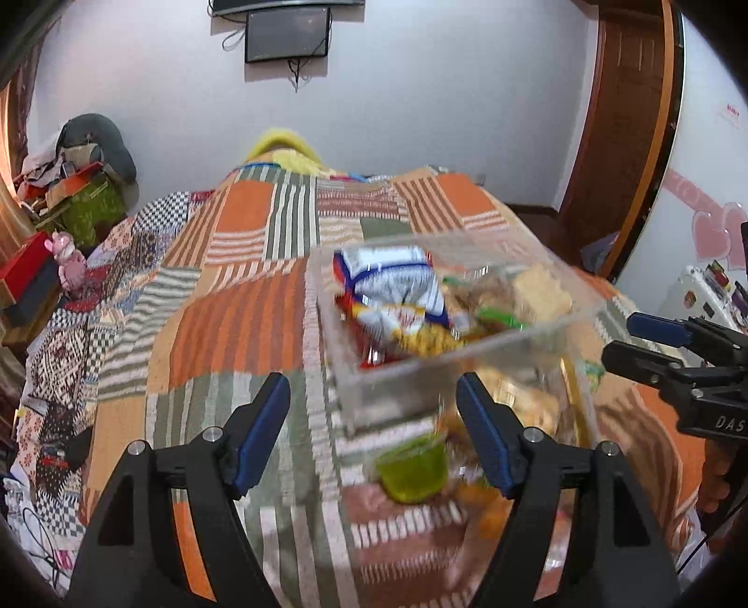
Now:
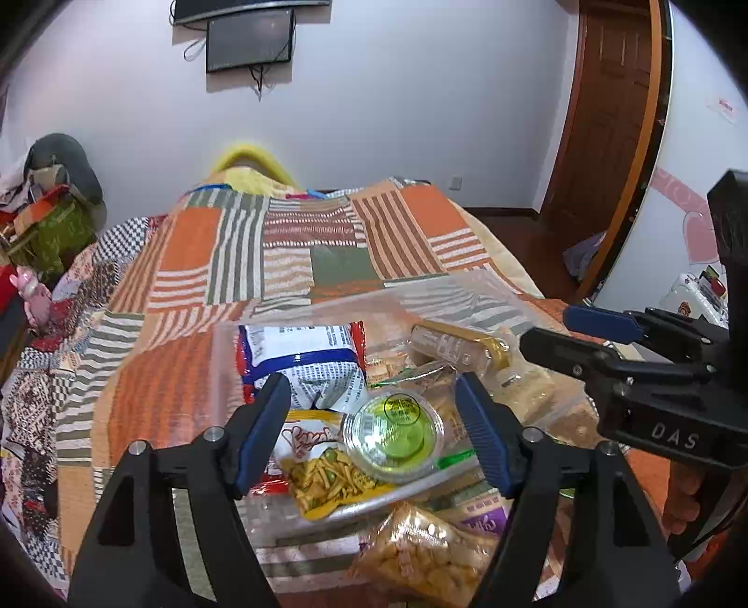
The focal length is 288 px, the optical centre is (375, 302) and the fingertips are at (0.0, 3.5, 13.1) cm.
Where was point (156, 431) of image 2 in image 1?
[227, 354]
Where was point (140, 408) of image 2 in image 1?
[206, 338]
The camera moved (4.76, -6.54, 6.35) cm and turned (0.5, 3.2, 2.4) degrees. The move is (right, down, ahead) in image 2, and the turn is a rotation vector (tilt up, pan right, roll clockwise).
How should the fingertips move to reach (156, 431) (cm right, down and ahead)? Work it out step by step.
In image 1: (227, 354)
Lens distortion: too large to triangulate
Depth ≈ 18.8 cm
Right of the camera ≈ -20.3 cm
Down from the camera ≈ 12.0 cm
Offset = (right, down, depth) - fingertips = (-20.3, 12.0, 18.8) - (0.0, 3.5, 13.1) = (-20.3, 8.5, 5.7) cm
Is that point where the fingertips would close? no
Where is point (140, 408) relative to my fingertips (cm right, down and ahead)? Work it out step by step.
In image 1: (206, 338)
Lens distortion: too large to triangulate
Depth ≈ 20.2 cm
Right of the camera ≈ -23.7 cm
Down from the camera ≈ 10.8 cm
Offset = (right, down, depth) - fingertips = (-23.7, 10.8, 20.2) - (0.0, 3.5, 13.1) = (-23.7, 7.3, 7.1) cm
Is that point where the fingertips would close? no
